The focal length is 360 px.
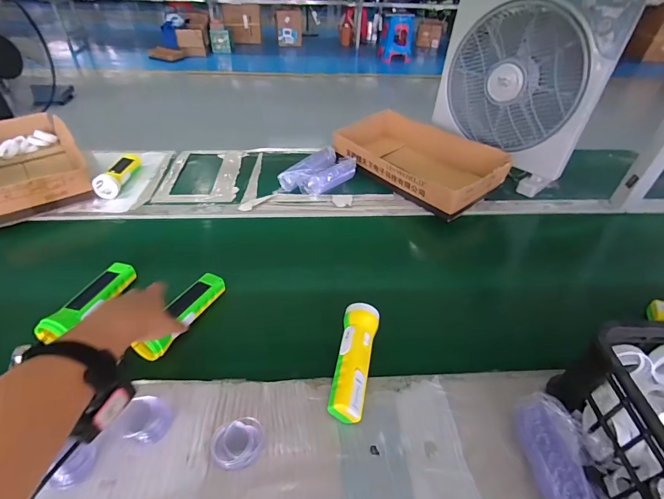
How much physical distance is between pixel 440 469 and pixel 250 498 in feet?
0.718

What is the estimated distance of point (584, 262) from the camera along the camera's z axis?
3.528ft

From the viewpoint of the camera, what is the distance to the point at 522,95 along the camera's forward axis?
2.668 ft

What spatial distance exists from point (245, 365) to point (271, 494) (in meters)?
0.384

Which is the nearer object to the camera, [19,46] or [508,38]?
[508,38]

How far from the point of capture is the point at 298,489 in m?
0.396

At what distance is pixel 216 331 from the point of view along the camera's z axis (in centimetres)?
74.8

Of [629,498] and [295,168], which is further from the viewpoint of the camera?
[295,168]

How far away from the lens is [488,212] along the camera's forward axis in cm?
82.4

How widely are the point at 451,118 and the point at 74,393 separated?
38.87 inches

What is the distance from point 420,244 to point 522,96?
1.371 ft

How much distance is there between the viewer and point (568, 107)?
30.35 inches

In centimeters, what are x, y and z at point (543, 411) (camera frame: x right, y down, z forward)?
(25.2, 19.3, 43.0)

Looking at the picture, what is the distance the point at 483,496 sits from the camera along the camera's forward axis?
0.402m

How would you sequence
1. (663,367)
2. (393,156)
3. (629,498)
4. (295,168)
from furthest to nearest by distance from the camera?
1. (393,156)
2. (295,168)
3. (663,367)
4. (629,498)

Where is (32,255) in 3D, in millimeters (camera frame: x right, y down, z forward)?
(-628, 13, 744)

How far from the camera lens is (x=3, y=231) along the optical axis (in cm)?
72.9

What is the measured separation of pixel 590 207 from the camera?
820mm

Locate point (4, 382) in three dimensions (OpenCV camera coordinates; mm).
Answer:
(-245, 99, 265)

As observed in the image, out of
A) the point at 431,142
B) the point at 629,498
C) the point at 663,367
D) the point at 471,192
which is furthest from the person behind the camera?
the point at 431,142

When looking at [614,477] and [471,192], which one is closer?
[614,477]

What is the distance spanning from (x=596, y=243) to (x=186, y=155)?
1.172m

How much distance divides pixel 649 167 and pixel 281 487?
3.121 ft
